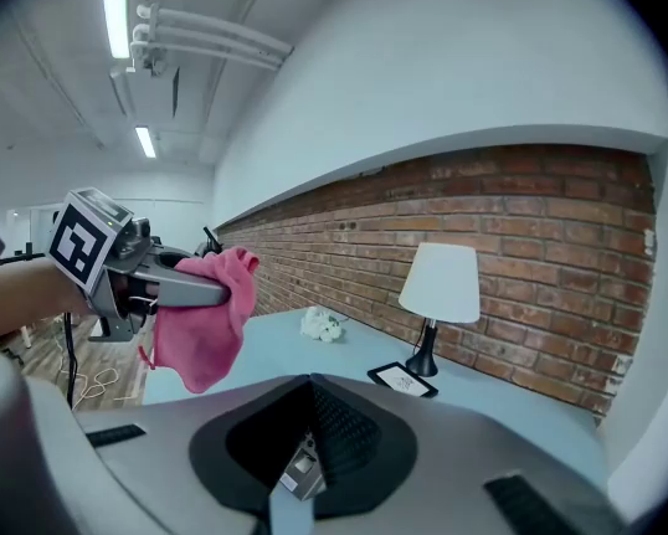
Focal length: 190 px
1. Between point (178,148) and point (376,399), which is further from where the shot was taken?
point (178,148)
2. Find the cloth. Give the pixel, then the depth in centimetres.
(200,323), 16.3cm
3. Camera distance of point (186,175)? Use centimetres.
334.1cm
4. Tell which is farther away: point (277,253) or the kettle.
I don't see the kettle anywhere in the frame.
